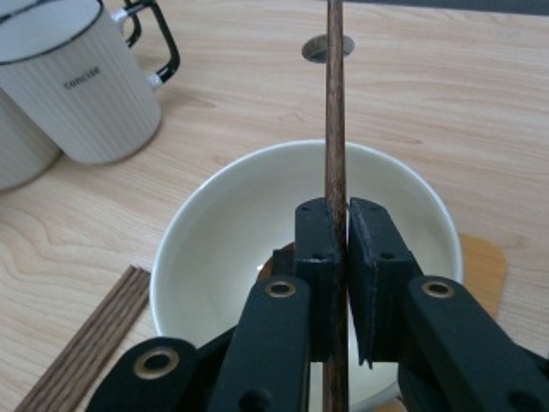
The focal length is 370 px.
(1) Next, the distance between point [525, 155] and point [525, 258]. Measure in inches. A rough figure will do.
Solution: 3
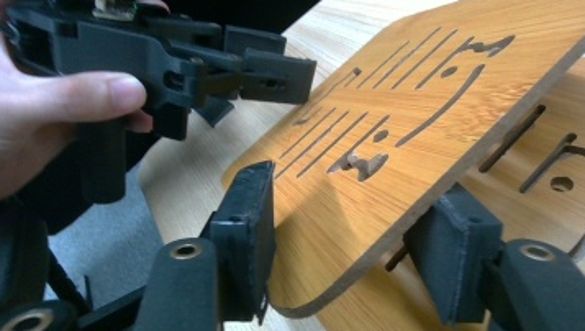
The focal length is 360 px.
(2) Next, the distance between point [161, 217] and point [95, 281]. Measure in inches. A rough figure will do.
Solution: 48
